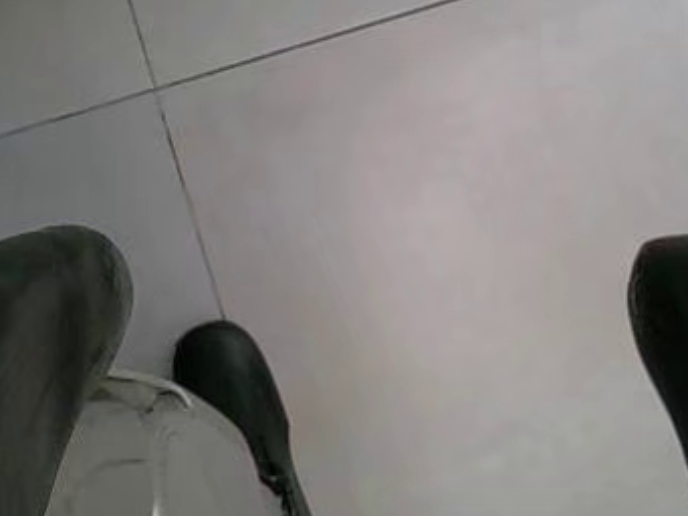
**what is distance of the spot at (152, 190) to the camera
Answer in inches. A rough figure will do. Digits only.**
24

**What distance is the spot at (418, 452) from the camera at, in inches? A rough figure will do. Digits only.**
24

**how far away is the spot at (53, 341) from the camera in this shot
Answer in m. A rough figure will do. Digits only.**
0.08

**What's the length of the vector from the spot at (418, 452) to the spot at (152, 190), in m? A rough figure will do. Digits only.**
0.27

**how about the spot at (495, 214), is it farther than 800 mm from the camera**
no

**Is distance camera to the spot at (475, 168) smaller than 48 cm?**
no

